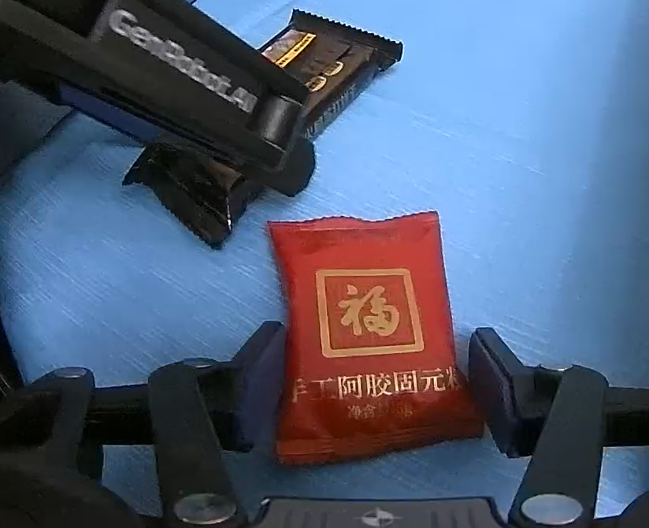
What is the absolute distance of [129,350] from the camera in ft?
0.572

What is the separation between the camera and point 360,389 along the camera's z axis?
13.2 centimetres

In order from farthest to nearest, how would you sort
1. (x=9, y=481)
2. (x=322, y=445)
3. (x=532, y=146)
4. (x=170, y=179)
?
(x=532, y=146) → (x=170, y=179) → (x=322, y=445) → (x=9, y=481)

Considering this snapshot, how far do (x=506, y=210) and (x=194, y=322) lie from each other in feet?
0.376

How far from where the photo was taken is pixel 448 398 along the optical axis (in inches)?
5.24

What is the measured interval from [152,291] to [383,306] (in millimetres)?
85

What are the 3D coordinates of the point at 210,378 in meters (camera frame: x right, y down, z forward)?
(-0.020, 0.020, 0.098)

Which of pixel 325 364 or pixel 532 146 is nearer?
pixel 325 364

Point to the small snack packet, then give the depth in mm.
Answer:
(377, 341), 137 mm

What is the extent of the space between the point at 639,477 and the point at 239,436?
0.353 ft

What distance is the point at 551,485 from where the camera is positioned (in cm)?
6.2

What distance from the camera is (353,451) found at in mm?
133

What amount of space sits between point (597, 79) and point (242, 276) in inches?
7.46

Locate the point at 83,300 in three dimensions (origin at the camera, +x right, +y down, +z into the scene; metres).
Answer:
(-0.081, 0.014, 0.185)

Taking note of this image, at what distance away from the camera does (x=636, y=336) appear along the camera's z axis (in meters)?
0.172

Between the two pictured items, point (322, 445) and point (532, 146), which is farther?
point (532, 146)

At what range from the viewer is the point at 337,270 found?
0.473ft

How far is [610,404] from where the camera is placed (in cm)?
8.4
